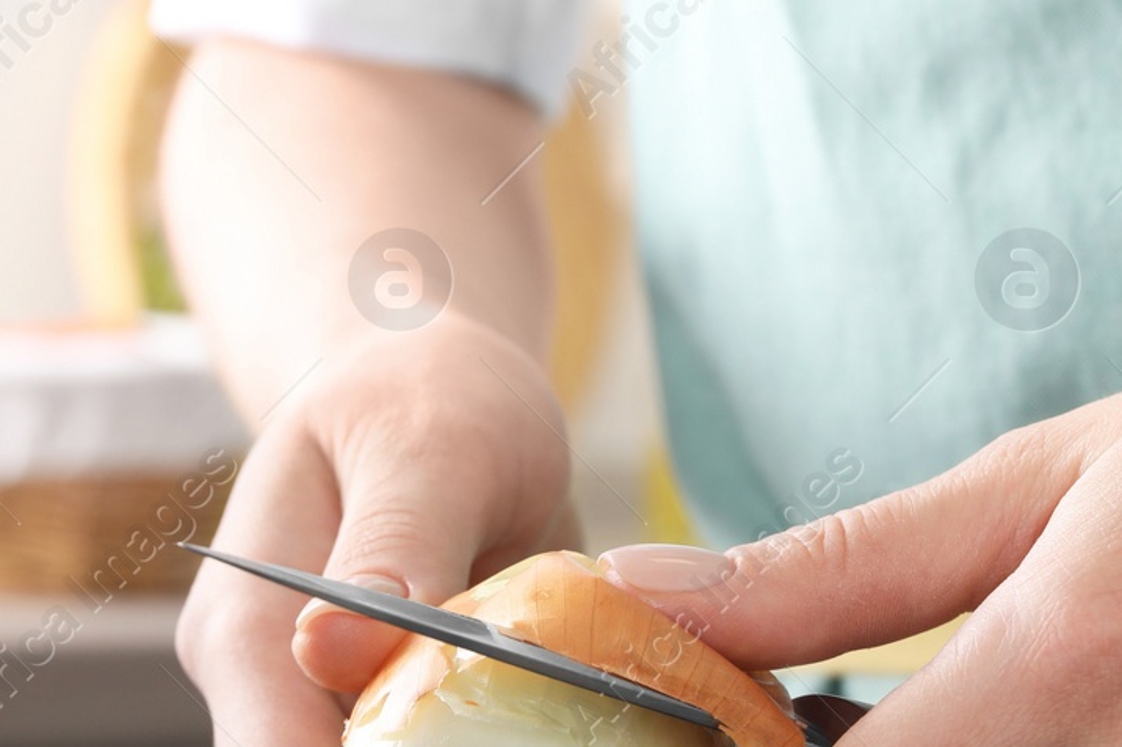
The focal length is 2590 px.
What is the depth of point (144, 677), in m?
0.90
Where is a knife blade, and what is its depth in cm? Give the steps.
Position in the image: (463, 635)
Endpoints: (176, 544), (718, 724)
Apparent size = sqrt((718 - 176)**2 + (724 - 544)**2) = 571 px
True size ~ 8.1 cm
Distance = focal length * true size / apparent size = 2590 * 8.1 / 571 = 36.7 cm
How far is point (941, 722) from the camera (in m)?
0.36
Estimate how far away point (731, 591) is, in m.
0.37
